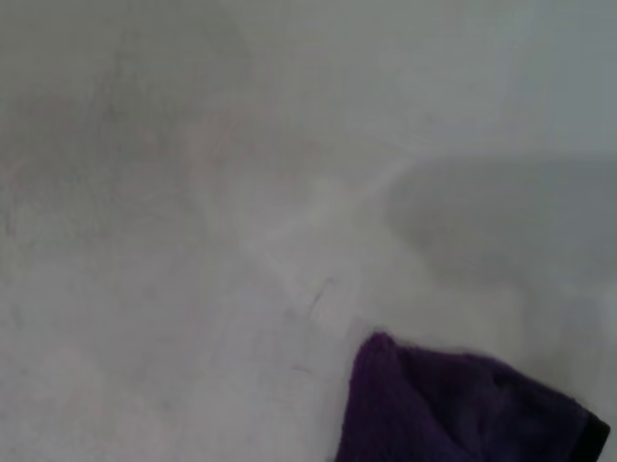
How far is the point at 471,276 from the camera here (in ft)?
0.791

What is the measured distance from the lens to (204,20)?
25.1 cm

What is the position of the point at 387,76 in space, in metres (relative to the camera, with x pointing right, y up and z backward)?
(0.031, 0.068, -0.256)

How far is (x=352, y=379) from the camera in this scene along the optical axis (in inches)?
8.92

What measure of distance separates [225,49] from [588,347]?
0.641 feet

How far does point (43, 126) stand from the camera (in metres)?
0.235

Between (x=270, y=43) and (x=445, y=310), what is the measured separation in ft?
0.444

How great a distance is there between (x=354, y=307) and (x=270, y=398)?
0.157 ft

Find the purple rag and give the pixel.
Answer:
(453, 410)

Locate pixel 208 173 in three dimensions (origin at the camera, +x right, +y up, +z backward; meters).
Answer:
(-0.043, 0.024, -0.238)

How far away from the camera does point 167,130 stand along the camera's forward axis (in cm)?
24.0

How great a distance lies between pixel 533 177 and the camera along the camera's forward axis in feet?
0.831

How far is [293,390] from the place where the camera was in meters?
0.225

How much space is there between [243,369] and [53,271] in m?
0.081

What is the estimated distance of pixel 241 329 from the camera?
227 millimetres
